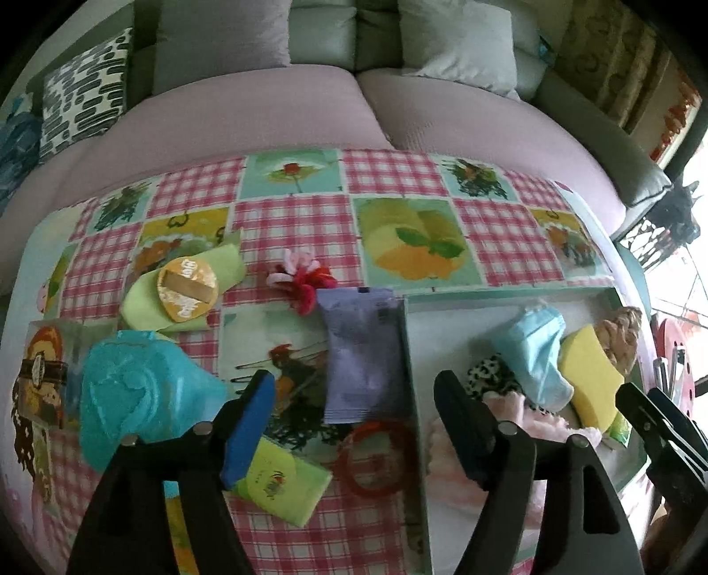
Using depth, how far is the spot at (x=332, y=381) from the spot at (x=299, y=526)?
104 millimetres
closer one? the spot at (x=405, y=377) / the spot at (x=299, y=526)
the spot at (x=299, y=526)
Give me the range from the camera to the spot at (x=275, y=165).
290 millimetres
What's the distance between the spot at (x=177, y=428) and the spot at (x=167, y=432)?
5 millimetres
Less than 50 millimetres between the lens and the spot at (x=177, y=428)? Write 1 for yes and 0 for no.
0
Of the spot at (x=167, y=432) and the spot at (x=332, y=381), which is a longer way from the camera?
the spot at (x=332, y=381)
